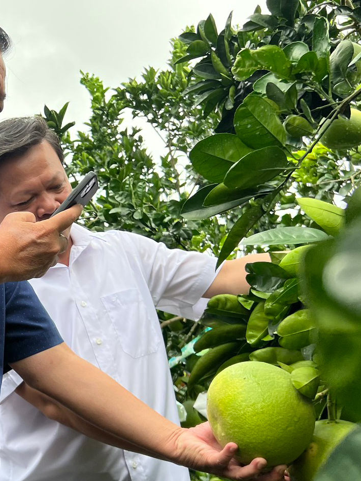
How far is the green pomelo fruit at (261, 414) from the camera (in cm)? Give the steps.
Edge pixels: (207, 414), (314, 414)
Physical size ≈ 11.1 cm
Size in pixels = 314 − 207 = 107 px
Focal length ≈ 800 px
Distance = focal length × physical size / size in pixels = 800 × 11.1 / 107 = 83.0 cm
